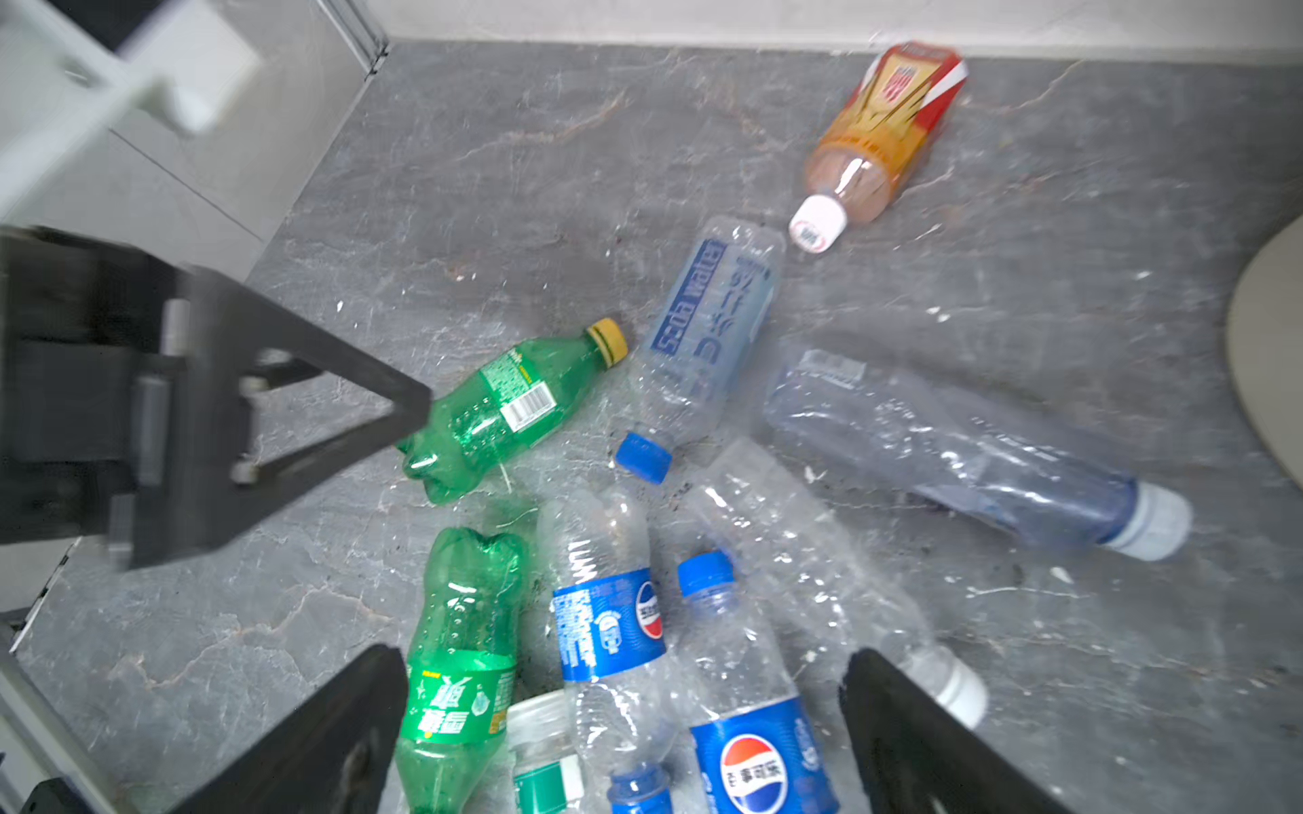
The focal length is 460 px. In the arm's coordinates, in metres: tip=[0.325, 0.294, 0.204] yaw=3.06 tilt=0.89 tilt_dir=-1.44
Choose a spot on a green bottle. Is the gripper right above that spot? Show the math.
Green bottle: pixel (522, 394)
Spot straight below the gripper: (696, 632)
Offset right in the picture ≈ -0.097 m
Offset up in the picture ≈ 0.128 m
Picture right, in the arm's axes = (cos(yaw), sin(yaw)) = (cos(3.06), sin(3.06)) = (-0.997, 0.082)
Picture up, in the arm's axes = (-sin(yaw), cos(yaw)) = (-0.082, -0.997)
Move = offset right × picture right + offset up × picture up = -0.097 × (-0.997, 0.082) + 0.128 × (-0.082, -0.997) = (0.086, -0.136) m
Goal = tip + move = (0.325, 0.294) + (0.086, -0.136) = (0.411, 0.158) m
Distance to move = √(0.086² + (-0.136)²) = 0.161 m
Lined up (within 0.02 m)? 0.161 ≥ 0.02, so no
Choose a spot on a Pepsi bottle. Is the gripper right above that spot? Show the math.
Pepsi bottle: pixel (753, 733)
Spot straight below the gripper: (696, 632)
Offset right in the picture ≈ 0.024 m
Offset up in the picture ≈ -0.036 m
Picture right, in the arm's axes = (cos(yaw), sin(yaw)) = (cos(3.06), sin(3.06)) = (-0.997, 0.082)
Picture up, in the arm's axes = (-sin(yaw), cos(yaw)) = (-0.082, -0.997)
Move = offset right × picture right + offset up × picture up = 0.024 × (-0.997, 0.082) + (-0.036) × (-0.082, -0.997) = (-0.021, 0.038) m
Goal = tip + move = (0.325, 0.294) + (-0.021, 0.038) = (0.304, 0.332) m
Distance to move = √((-0.021)² + 0.038²) = 0.043 m
Lined up (within 0.02 m)? 0.043 ≥ 0.02, so no
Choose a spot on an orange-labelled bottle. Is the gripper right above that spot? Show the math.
Orange-labelled bottle: pixel (862, 162)
Spot straight below the gripper: (696, 632)
Offset right in the picture ≈ 0.120 m
Offset up in the picture ≈ 0.247 m
Picture right, in the arm's axes = (cos(yaw), sin(yaw)) = (cos(3.06), sin(3.06)) = (-0.997, 0.082)
Picture up, in the arm's axes = (-sin(yaw), cos(yaw)) = (-0.082, -0.997)
Move = offset right × picture right + offset up × picture up = 0.120 × (-0.997, 0.082) + 0.247 × (-0.082, -0.997) = (-0.140, -0.236) m
Goal = tip + move = (0.325, 0.294) + (-0.140, -0.236) = (0.185, 0.058) m
Distance to move = √((-0.140)² + (-0.236)²) = 0.274 m
Lined up (within 0.02 m)? 0.274 ≥ 0.02, so no
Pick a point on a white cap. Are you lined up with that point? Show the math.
White cap: pixel (816, 224)
Spot straight below the gripper: (696, 632)
Offset right in the picture ≈ 0.092 m
Offset up in the picture ≈ 0.220 m
Picture right, in the arm's axes = (cos(yaw), sin(yaw)) = (cos(3.06), sin(3.06)) = (-0.997, 0.082)
Picture up, in the arm's axes = (-sin(yaw), cos(yaw)) = (-0.082, -0.997)
Move = offset right × picture right + offset up × picture up = 0.092 × (-0.997, 0.082) + 0.220 × (-0.082, -0.997) = (-0.110, -0.212) m
Goal = tip + move = (0.325, 0.294) + (-0.110, -0.212) = (0.215, 0.082) m
Distance to move = √((-0.110)² + (-0.212)²) = 0.239 m
Lined up (within 0.02 m)? 0.239 ≥ 0.02, so no
